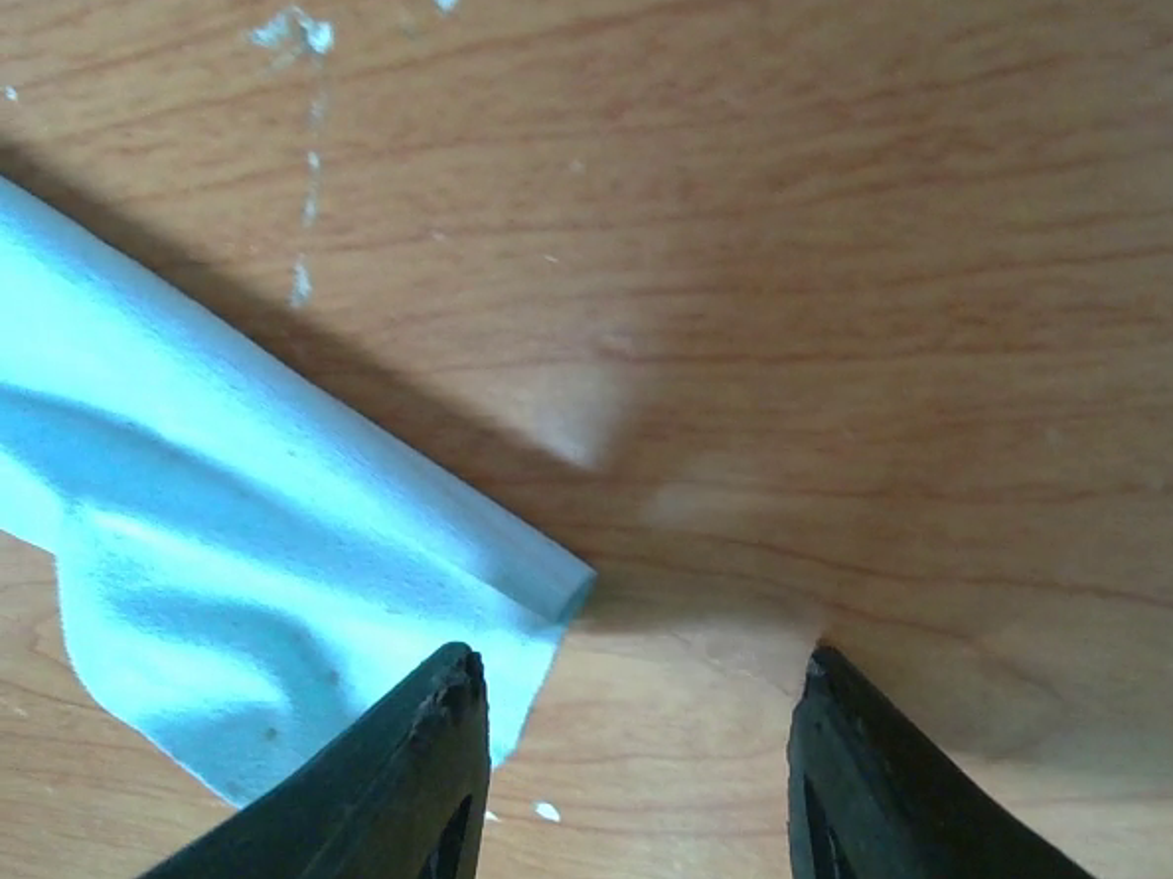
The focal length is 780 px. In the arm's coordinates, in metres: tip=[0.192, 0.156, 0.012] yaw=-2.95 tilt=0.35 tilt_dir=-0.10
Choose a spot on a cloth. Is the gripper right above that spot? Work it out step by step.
Cloth: pixel (265, 559)
Going straight down, the gripper lands at: (659, 644)
Offset right in the picture ~ -0.056 m
Offset up in the picture ~ 0.007 m
Picture right, in the arm's axes = (cos(yaw), sin(yaw)) = (cos(-2.95), sin(-2.95)) = (-0.982, -0.190)
Picture up, in the arm's axes = (-sin(yaw), cos(yaw)) = (0.190, -0.982)
Move = offset right * picture right + offset up * picture up = -0.056 * (-0.982, -0.190) + 0.007 * (0.190, -0.982) = (0.056, 0.004) m
Target = tip + move = (0.192, 0.156) + (0.056, 0.004) = (0.248, 0.160) m
Length of the move = sqrt(0.056**2 + 0.004**2) = 0.056 m
Lined up (within 0.02 m)? 0.056 >= 0.02, so no
